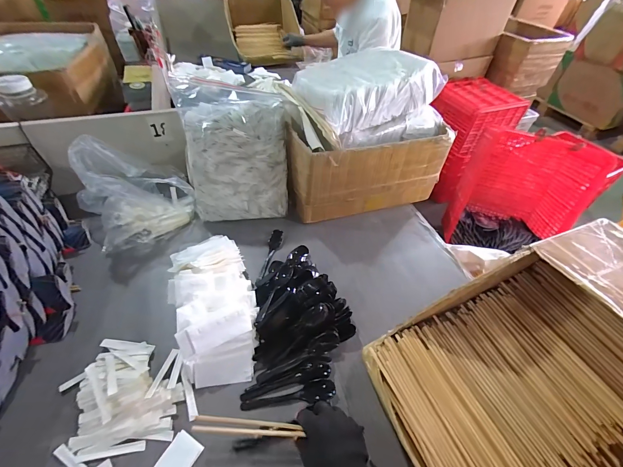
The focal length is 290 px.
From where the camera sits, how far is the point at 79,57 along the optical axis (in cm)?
81.8

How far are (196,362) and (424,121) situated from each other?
749mm

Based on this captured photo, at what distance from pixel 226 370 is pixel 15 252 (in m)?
0.424

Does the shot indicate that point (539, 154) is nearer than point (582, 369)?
No

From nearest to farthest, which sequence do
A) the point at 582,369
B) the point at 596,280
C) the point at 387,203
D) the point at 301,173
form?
1. the point at 596,280
2. the point at 582,369
3. the point at 301,173
4. the point at 387,203

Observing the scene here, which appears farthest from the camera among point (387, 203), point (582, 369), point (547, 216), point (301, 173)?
point (547, 216)

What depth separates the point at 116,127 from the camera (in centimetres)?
72.6

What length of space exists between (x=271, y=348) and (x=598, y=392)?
529 millimetres

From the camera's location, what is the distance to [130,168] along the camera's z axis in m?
0.642

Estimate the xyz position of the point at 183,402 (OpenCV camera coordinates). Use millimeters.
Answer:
(-208, 276, 475)

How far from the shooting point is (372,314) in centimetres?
60.8

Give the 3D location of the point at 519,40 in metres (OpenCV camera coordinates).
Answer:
(1.180, -1.098, 1.652)

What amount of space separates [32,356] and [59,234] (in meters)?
0.247

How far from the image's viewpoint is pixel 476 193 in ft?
5.172

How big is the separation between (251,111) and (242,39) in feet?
4.101

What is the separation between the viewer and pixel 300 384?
499mm

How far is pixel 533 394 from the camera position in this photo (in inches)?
18.32

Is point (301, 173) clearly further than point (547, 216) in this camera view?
No

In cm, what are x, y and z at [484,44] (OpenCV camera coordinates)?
(103.4, -113.0, 173.7)

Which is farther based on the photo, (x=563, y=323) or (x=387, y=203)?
(x=387, y=203)

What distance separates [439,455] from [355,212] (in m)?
0.539

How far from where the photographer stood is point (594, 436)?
42.9cm

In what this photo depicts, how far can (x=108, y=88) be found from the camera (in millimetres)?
970
